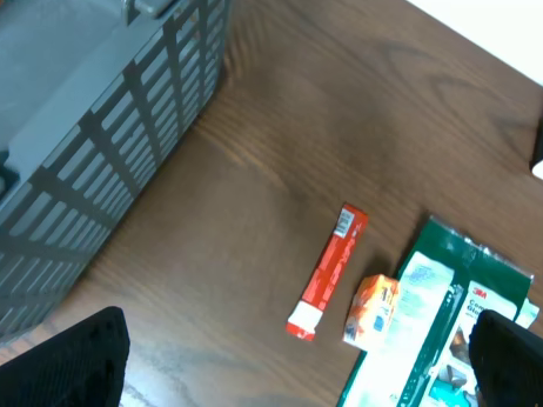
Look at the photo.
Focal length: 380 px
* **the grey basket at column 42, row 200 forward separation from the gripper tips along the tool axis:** 0.116 m
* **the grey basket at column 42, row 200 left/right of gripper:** Left
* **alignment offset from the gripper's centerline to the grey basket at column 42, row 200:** 0.144 m to the left / 0.023 m down
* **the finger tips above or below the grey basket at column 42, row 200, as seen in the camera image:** Below
